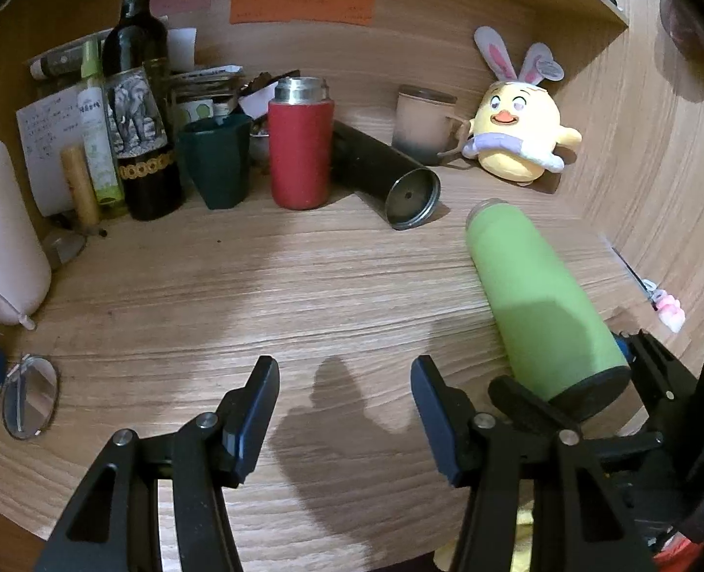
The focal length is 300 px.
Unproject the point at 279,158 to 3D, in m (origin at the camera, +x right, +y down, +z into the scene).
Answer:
(-0.067, -0.118, 0.253)

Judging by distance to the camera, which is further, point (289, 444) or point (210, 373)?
point (210, 373)

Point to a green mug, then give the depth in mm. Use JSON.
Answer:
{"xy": [216, 162], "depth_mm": 243}

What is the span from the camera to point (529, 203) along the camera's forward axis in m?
0.382

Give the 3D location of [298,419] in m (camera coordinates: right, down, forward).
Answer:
(-0.027, 0.068, 0.139)

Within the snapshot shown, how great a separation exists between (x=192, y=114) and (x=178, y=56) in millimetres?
76

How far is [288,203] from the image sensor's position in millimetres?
285

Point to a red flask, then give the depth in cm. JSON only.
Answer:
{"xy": [300, 147], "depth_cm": 24.4}

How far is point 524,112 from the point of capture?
0.342 metres

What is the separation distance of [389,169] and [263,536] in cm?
28.2

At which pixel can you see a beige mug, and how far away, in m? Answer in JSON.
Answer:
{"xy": [421, 123], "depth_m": 0.378}

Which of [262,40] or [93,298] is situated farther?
[262,40]

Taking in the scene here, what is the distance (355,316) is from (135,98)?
272 mm

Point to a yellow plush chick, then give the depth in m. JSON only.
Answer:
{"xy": [516, 128], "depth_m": 0.354}

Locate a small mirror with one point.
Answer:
(28, 396)

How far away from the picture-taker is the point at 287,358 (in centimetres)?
16.6

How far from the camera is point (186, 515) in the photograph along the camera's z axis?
0.040 meters

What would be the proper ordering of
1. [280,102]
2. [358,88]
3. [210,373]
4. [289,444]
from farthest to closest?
[358,88]
[280,102]
[210,373]
[289,444]

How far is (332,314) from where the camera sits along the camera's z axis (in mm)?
195

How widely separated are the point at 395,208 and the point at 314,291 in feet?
0.382

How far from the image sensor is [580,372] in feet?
0.344

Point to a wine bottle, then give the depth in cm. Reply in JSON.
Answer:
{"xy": [138, 118], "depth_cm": 18.9}

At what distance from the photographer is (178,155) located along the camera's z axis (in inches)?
10.08
